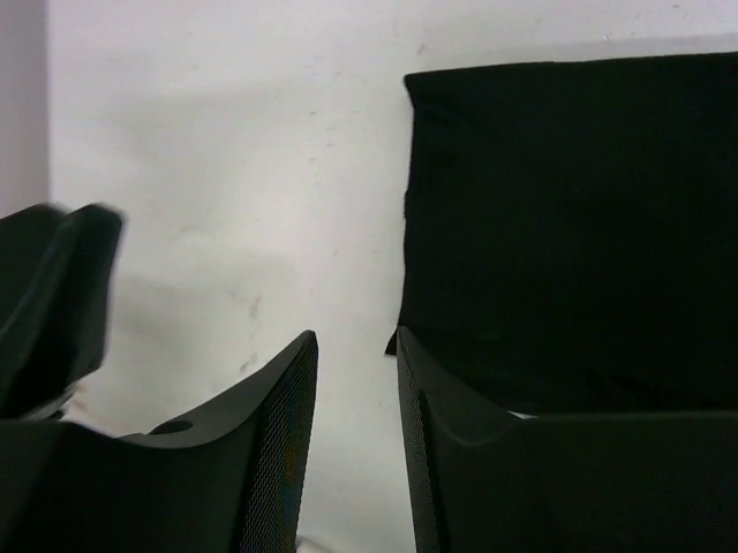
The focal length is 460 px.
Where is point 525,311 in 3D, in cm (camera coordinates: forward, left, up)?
(23.4, -7.9, -1.6)

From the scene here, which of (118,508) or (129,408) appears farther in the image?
(129,408)

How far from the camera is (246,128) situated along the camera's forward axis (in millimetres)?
315

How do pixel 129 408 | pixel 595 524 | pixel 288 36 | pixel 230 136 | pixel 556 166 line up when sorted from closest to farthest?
1. pixel 595 524
2. pixel 556 166
3. pixel 288 36
4. pixel 230 136
5. pixel 129 408

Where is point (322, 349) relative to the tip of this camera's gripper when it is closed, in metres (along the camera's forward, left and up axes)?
(0.155, 0.028, -0.027)

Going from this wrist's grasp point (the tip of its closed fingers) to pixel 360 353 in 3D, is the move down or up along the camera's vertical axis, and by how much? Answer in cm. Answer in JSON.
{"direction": "down", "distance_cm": 2.7}

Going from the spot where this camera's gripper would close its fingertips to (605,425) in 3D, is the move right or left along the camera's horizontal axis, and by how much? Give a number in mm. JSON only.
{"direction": "right", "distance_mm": 22}

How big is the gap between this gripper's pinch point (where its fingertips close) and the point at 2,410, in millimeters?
126

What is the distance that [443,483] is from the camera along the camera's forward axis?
6.8cm

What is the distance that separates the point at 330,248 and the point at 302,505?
0.190 m

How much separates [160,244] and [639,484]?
0.397 metres

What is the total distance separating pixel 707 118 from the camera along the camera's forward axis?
7.42 inches

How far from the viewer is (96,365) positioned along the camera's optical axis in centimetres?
19.9

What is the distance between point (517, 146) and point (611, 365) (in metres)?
0.117

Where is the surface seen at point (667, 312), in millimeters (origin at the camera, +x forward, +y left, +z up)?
(203, -134, -15)

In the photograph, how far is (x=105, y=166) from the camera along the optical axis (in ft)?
1.313

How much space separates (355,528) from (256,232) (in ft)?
0.708

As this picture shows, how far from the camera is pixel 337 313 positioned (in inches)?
11.63

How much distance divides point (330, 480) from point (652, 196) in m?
0.260

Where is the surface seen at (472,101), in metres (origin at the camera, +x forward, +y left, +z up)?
(0.235, -0.053, 0.093)

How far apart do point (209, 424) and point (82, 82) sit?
0.450 metres

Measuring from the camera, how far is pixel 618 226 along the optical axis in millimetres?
209

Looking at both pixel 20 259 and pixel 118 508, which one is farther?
pixel 20 259

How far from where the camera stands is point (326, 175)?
0.287 m

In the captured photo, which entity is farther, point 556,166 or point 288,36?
point 288,36

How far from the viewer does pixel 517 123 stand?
22.6 cm

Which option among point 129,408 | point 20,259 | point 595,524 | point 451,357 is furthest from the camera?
point 129,408
